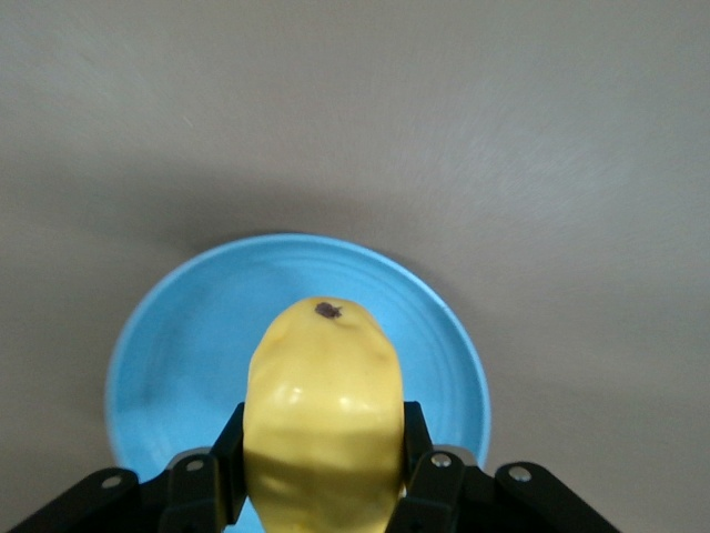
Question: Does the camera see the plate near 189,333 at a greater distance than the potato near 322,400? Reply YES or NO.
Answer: YES

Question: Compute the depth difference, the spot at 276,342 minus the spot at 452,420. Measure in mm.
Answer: -94

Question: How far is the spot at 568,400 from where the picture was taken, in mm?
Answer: 236

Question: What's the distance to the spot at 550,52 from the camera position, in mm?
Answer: 205

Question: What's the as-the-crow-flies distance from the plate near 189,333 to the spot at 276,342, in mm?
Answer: 114

